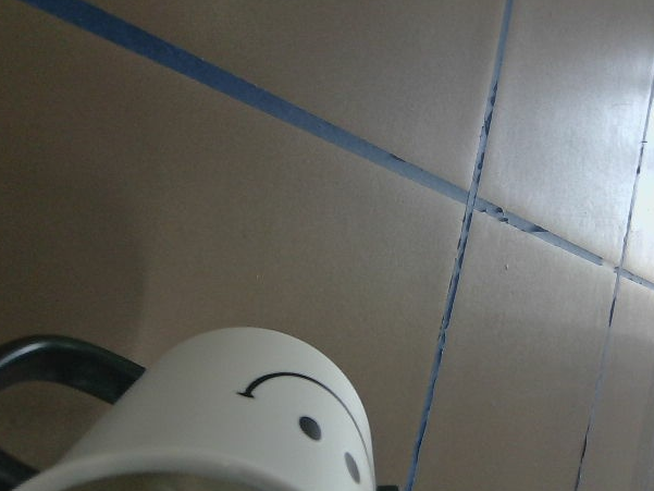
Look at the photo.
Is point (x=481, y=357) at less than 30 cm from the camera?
No
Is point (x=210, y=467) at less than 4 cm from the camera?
No
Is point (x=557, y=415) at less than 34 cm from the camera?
No
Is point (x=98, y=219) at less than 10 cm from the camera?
No
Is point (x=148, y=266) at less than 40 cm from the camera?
Yes
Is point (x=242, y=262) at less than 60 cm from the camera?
Yes
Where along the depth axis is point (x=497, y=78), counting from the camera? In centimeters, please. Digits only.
39.3
